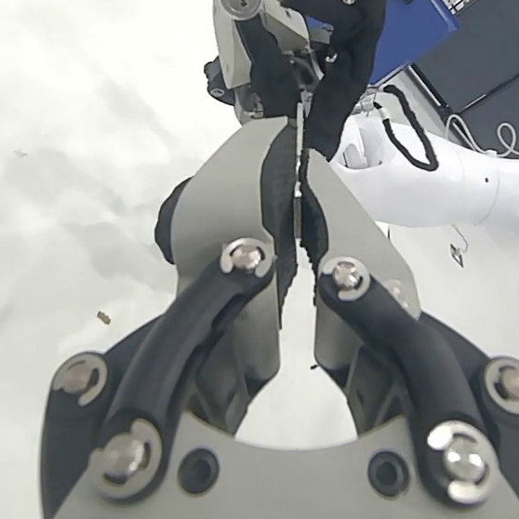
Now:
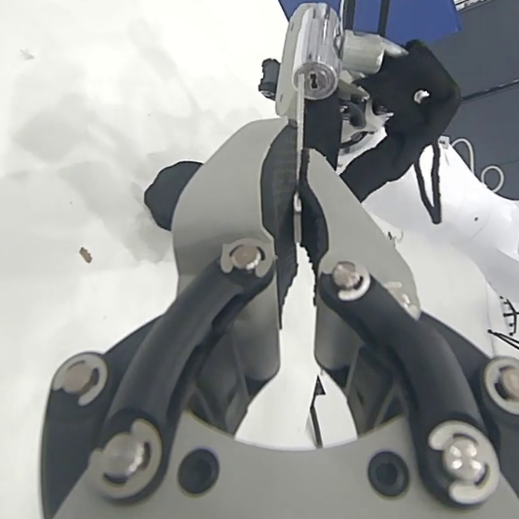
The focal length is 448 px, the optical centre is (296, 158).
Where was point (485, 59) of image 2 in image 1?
[502, 48]
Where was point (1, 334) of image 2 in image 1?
[35, 403]
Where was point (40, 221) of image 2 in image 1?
[57, 296]
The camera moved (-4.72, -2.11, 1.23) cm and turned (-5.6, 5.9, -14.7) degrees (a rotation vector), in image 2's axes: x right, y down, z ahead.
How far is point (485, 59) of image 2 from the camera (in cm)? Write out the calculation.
Match in image 1: (502, 48)
Lens distortion: small
Corrected for the turn = (502, 48) rotated by (5.6, -5.9, 14.7) degrees = (479, 56)
Shift in x = 479 − 485 = -6 px, too small to triangulate
Estimated depth ≈ 395.5 cm
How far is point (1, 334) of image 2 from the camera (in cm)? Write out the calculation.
Match in image 1: (35, 403)
Lens distortion: too large to triangulate
Estimated depth ≈ 22.4 cm
